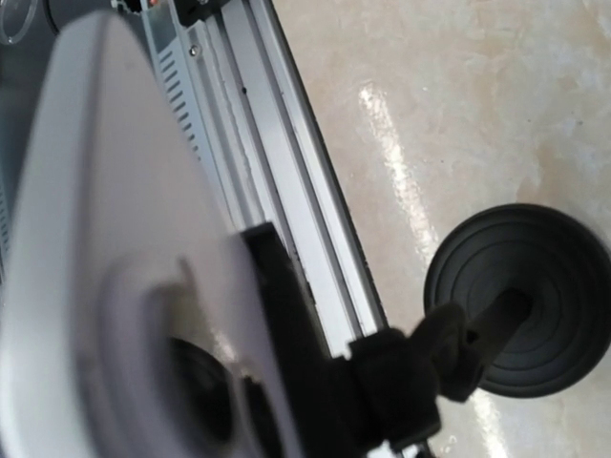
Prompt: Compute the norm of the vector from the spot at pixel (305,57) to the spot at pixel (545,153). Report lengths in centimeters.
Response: 18.0 cm.

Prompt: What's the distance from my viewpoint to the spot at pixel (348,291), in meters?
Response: 0.328 m.

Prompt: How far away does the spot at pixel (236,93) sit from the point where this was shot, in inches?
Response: 14.8 in.

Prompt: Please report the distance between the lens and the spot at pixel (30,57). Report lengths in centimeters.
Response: 56.2 cm.

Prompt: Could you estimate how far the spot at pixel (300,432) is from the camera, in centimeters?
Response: 8.8 cm.

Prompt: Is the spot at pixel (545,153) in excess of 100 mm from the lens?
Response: Yes.

